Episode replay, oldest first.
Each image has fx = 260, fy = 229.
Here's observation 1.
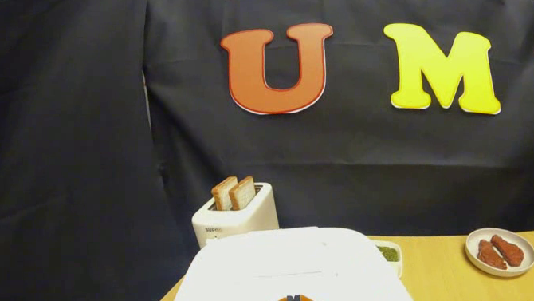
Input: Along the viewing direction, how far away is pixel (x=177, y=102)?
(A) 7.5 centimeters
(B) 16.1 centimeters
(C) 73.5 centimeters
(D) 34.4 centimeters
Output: C
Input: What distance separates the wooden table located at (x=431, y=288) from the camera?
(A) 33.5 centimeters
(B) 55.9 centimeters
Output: A
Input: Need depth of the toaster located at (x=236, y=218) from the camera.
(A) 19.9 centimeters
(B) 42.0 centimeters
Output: B
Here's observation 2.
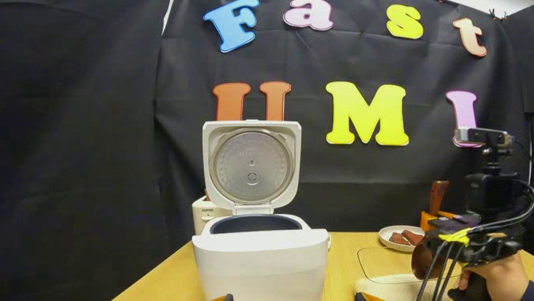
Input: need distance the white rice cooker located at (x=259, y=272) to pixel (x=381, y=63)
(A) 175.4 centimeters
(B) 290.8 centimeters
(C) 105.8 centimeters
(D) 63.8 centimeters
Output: C
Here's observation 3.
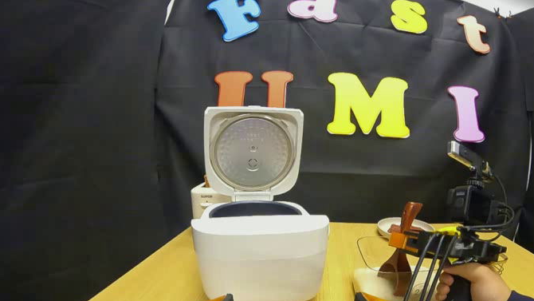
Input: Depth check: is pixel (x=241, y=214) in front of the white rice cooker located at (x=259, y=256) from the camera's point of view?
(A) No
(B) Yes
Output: A
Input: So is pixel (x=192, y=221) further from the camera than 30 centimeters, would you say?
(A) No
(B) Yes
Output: B
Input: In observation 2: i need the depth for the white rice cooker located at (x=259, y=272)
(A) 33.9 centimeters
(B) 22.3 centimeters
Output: A
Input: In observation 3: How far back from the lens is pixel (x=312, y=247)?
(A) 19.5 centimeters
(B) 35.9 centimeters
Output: B
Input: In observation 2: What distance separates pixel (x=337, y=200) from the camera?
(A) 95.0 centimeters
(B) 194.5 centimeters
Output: A
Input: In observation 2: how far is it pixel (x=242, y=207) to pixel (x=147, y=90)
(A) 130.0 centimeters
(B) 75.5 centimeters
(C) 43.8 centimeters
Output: B
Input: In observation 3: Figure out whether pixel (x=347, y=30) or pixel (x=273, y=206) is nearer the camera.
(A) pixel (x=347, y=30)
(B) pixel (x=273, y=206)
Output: B
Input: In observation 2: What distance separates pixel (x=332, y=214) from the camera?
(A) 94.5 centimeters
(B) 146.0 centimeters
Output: A
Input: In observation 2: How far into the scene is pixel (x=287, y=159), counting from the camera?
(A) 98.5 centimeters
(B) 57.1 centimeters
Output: B
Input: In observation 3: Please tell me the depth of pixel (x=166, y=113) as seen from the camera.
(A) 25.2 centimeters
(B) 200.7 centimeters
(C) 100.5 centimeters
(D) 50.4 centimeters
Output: C
